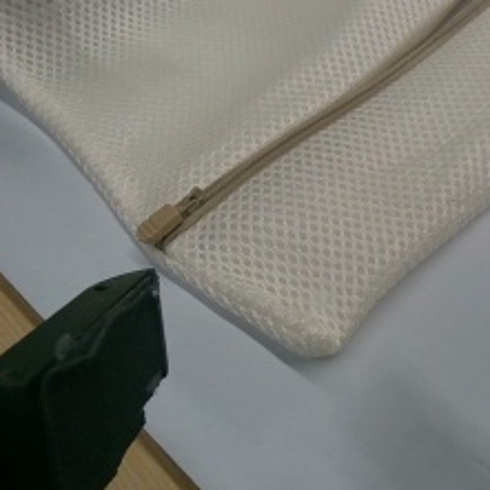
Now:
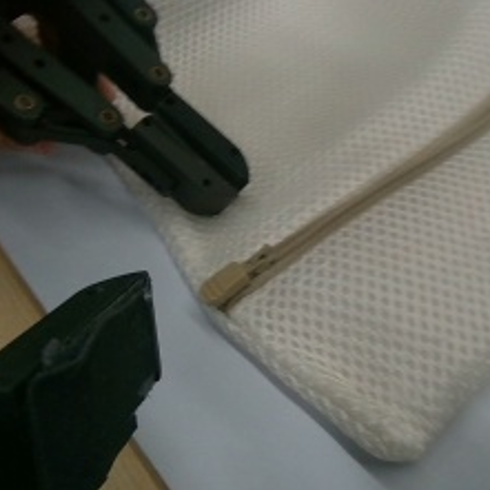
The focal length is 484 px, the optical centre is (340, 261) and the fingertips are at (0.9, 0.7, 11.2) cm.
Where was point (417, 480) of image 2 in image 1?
[336, 370]
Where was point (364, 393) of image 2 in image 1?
[288, 304]
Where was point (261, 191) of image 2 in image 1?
[189, 141]
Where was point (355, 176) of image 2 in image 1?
[275, 124]
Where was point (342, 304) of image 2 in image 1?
[265, 232]
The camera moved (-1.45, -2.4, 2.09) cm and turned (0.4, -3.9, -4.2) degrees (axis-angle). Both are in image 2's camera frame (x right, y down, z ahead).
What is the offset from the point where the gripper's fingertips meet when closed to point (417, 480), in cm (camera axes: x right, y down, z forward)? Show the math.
Same point in image 1: (336, 370)
Lens distortion: small
With the camera's turn undone = (336, 370) rotated by (-0.4, 3.9, 4.2) degrees = (361, 374)
Shift in y = 374 − 480 = -106 px
Pixels from centre = 374 − 261 = 113 px
Depth = (focal length × move down − pixels from centre × move ahead) ÷ shift = (484 × (-2.4) − 113 × 2.09) ÷ (-106) = (-1161.6 − 236.17) ÷ (-106) = -1397.77 ÷ (-106) = 13.2 cm
Right of the camera = (x − centre x) × depth ÷ focal length = (417 − 340) × 13.2 ÷ 484 = 2.1 cm
Down from the camera = (y − centre y) × depth ÷ focal length = (480 − 261) × 13.2 ÷ 484 = 6.0 cm
Offset = (right, down, depth) − fingertips = (2.1, 6.0, 13.2) − (0.9, 0.7, 11.2) = (1.2, 5.3, 2.0) cm
Between the fingers? no
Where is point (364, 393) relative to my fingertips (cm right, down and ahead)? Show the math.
Same point in image 1: (288, 304)
Lens distortion: small
With the camera's turn undone = (288, 304) rotated by (-0.4, 3.9, 4.2) degrees = (318, 304)
Shift in y = 304 − 393 = -89 px
Pixels from centre = 304 − 261 = 43 px
Depth = (focal length × move down − pixels from centre × move ahead) ÷ shift = (484 × (-2.4) − 43 × 2.09) ÷ (-89) = (-1161.6 − 89.87) ÷ (-89) = -1251.47 ÷ (-89) = 14.1 cm
Right of the camera = (x − centre x) × depth ÷ focal length = (364 − 340) × 14.1 ÷ 484 = 0.7 cm
Down from the camera = (y − centre y) × depth ÷ focal length = (393 − 261) × 14.1 ÷ 484 = 3.8 cm
Offset = (right, down, depth) − fingertips = (0.7, 3.8, 14.1) − (0.9, 0.7, 11.2) = (-0.2, 3.1, 2.9) cm
Between the fingers? no
